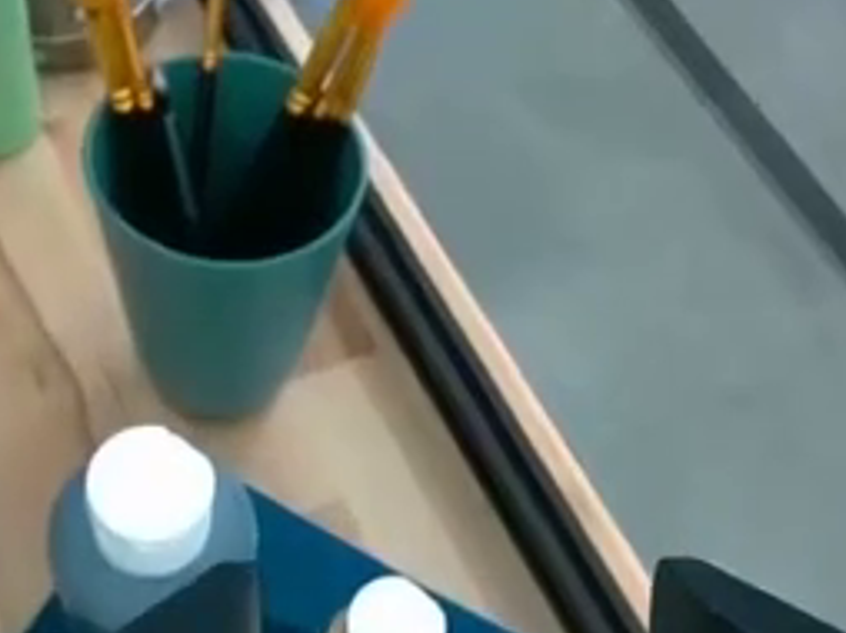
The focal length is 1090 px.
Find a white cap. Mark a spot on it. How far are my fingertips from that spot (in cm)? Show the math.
Where the fingertips would meet: at (483, 622), depth ≈ 10.9 cm
White cap: at (151, 474), depth ≈ 23.4 cm
Forward = object depth - fingertip depth = 23.4 - 10.9 = 12.5 cm
Right of the fingertips ≈ -5.9 cm
Down from the fingertips ≈ -1.0 cm
Total distance = √(forward² + right² + down²) = √(12.5² + (-5.9)² + (-1.0)²) = 13.9 cm
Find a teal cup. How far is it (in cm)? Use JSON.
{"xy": [218, 311], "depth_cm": 33.6}
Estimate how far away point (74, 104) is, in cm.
49.0
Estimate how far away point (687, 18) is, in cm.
187.2
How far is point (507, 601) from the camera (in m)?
0.41
